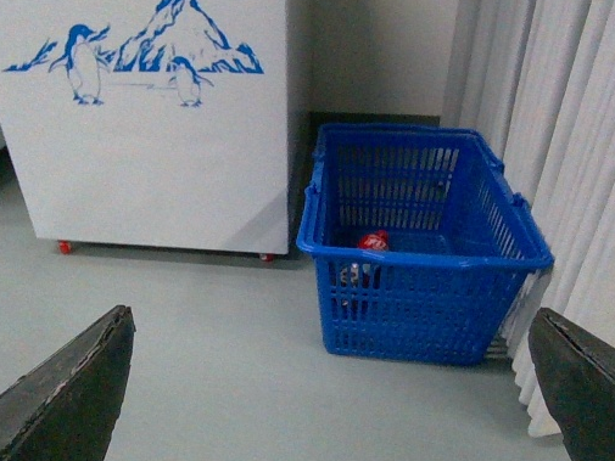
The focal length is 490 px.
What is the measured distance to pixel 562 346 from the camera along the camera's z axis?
92 millimetres

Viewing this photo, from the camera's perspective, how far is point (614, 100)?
0.510 meters

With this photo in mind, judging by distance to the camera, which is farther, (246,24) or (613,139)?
(246,24)

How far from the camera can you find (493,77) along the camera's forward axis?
0.879 meters

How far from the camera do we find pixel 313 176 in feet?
2.694

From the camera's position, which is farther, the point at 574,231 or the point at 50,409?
the point at 574,231

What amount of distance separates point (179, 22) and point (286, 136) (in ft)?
0.813

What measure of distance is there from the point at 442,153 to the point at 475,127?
0.271ft

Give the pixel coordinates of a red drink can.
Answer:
[373, 243]

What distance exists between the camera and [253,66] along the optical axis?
760mm

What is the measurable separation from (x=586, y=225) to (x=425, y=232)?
56.2cm

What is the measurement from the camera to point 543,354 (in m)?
0.098

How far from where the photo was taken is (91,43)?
750mm

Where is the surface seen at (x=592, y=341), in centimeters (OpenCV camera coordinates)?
(5.1, 2.0, 8.9)

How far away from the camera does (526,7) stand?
2.367 ft

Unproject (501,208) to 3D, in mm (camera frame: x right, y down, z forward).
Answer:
(310, -36, 788)

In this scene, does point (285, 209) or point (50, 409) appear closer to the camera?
point (50, 409)

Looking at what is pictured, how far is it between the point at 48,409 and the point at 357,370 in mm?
771

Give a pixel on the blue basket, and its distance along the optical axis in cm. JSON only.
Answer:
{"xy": [421, 296], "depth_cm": 72.7}
